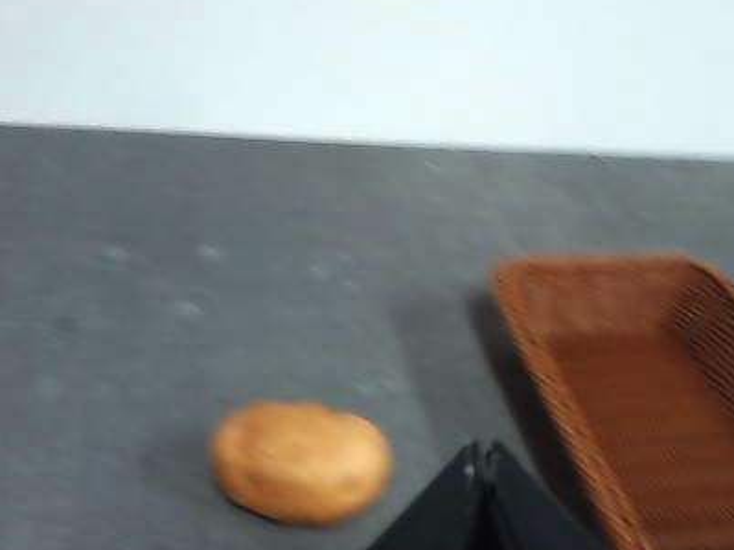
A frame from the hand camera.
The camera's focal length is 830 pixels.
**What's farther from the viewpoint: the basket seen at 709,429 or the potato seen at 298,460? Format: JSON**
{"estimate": "basket"}

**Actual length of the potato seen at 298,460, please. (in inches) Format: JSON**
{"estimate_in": 3.7}

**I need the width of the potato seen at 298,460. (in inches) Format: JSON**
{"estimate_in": 2.5}

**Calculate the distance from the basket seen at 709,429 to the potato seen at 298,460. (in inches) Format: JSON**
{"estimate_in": 11.7}

